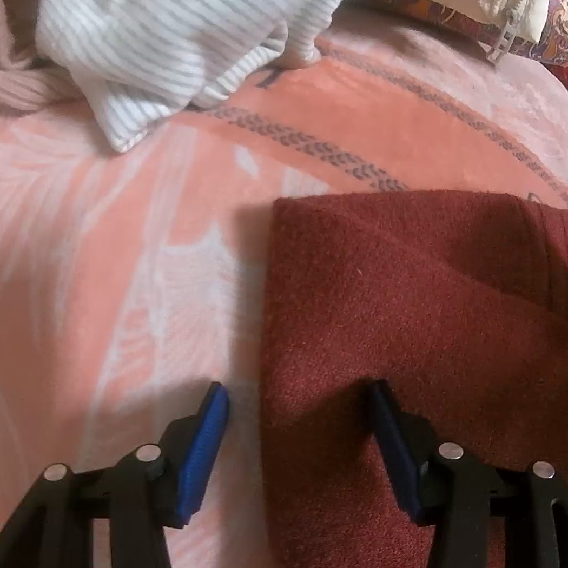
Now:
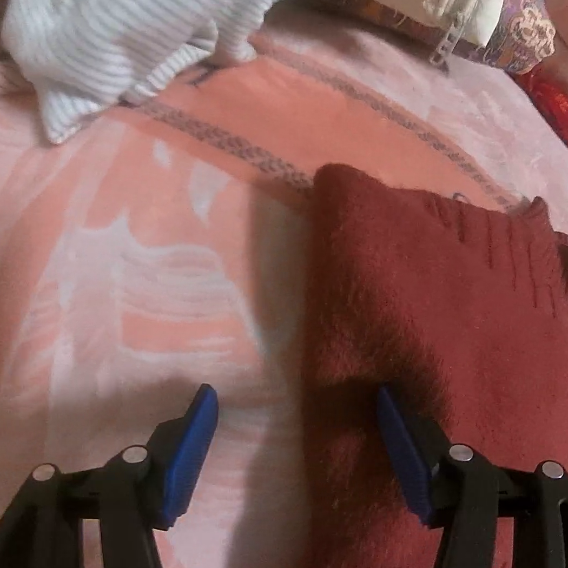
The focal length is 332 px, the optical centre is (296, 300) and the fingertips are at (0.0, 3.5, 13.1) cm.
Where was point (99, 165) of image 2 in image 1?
[175, 174]
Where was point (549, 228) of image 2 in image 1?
out of view
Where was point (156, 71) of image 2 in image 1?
[228, 73]
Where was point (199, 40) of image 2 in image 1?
[270, 40]
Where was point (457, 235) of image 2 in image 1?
[542, 238]
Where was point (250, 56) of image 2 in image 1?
[316, 57]
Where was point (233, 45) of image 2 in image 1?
[303, 45]
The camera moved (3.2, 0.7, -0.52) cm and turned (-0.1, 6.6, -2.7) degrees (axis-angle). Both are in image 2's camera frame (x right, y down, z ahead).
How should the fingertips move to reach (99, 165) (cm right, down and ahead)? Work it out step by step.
Same point in image 1: (175, 174)
Lens distortion: too large to triangulate
Depth ≈ 13.8 cm
Right of the camera ≈ -10.1 cm
Down from the camera ≈ -6.9 cm
From the fingertips = (right, down, depth) − fingertips = (-10.1, -6.9, 13.8) − (0.0, 3.5, 13.1) = (-10.1, -10.4, 0.7) cm
If I closed now, would that point be between the fingertips? no
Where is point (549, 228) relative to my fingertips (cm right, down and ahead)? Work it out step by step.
Same point in image 1: out of view, so can't triangulate
Depth ≈ 21.1 cm
Right of the camera ≈ 21.0 cm
Down from the camera ≈ -6.0 cm
From the fingertips = (right, down, depth) − fingertips = (21.0, -6.0, 21.1) − (0.0, 3.5, 13.1) = (21.0, -9.5, 8.0) cm
If I closed now, would that point be between the fingertips? no
